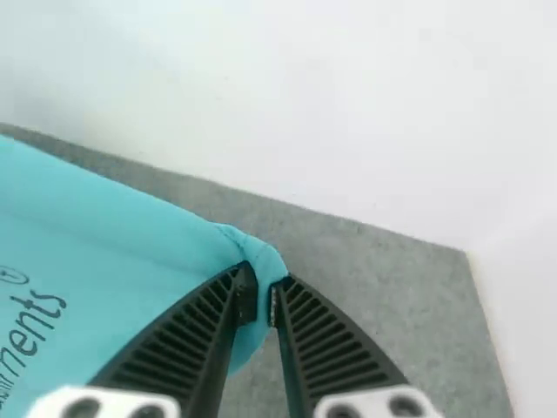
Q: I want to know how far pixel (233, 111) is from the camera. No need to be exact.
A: ~380 millimetres
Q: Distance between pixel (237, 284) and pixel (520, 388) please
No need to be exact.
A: ~478 millimetres
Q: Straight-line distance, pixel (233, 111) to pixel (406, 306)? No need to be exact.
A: ~299 millimetres
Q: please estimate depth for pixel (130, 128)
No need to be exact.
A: ~404 millimetres
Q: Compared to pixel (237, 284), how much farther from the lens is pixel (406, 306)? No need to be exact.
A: ~350 millimetres
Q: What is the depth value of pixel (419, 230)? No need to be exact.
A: ~513 millimetres
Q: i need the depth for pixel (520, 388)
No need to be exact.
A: ~455 millimetres
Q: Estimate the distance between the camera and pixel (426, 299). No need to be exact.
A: ~488 millimetres
